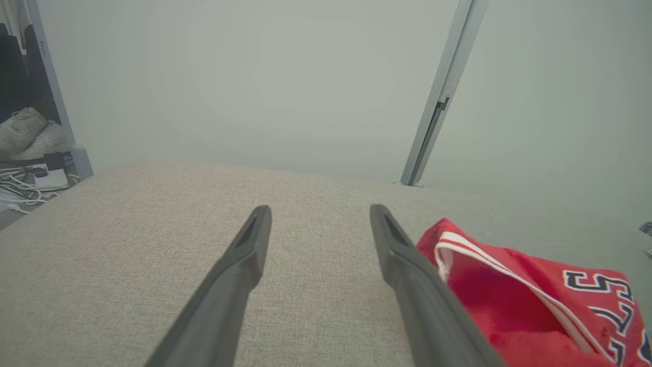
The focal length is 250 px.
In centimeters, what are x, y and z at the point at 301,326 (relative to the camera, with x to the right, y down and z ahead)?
(-1.9, 10.4, 19.3)

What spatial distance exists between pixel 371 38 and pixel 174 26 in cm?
46.7

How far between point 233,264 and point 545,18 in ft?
2.930

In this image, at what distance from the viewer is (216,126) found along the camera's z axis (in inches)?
26.70

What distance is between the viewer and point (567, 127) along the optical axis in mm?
705

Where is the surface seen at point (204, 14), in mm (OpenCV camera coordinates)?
(-280, -415, 558)

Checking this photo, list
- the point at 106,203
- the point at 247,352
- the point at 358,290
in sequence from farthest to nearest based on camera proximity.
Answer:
the point at 106,203 → the point at 358,290 → the point at 247,352

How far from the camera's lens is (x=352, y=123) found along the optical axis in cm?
68.8

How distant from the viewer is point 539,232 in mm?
372

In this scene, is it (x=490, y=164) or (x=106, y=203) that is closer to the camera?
(x=106, y=203)

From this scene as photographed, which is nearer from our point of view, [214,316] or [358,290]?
[214,316]

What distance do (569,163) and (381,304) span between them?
36.45 inches

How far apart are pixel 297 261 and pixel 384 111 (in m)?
0.552

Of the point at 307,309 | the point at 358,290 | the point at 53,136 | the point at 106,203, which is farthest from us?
the point at 53,136

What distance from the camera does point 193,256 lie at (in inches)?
9.31

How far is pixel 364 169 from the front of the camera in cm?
75.3

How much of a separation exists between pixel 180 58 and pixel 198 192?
458 mm

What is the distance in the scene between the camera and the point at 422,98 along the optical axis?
0.666m

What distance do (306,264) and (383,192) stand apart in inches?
8.47

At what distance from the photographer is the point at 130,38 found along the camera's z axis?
571 mm

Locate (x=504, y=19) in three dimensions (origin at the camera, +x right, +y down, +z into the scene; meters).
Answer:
(0.439, -0.429, 0.587)

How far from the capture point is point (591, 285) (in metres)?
0.195

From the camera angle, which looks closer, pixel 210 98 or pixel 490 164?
pixel 210 98
